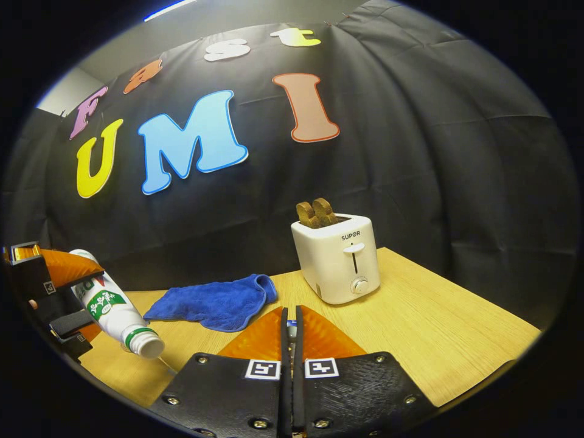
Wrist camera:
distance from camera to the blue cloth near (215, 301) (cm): 38.8
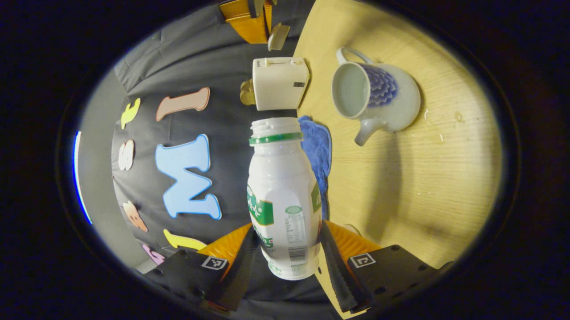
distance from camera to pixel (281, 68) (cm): 30.0
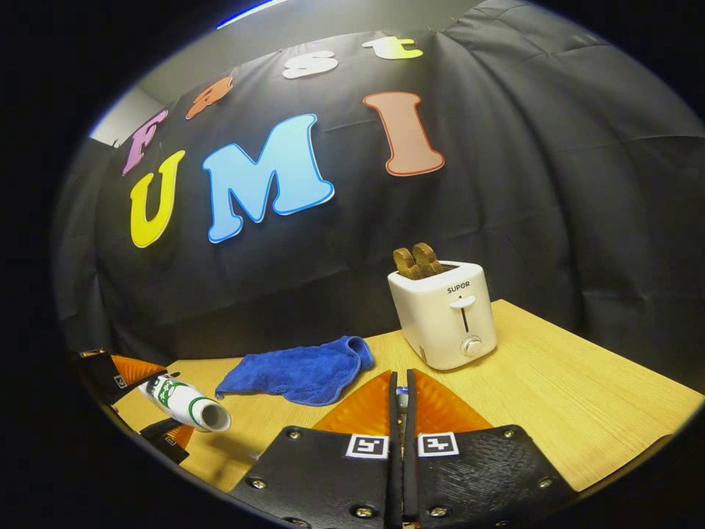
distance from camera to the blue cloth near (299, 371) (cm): 40.4
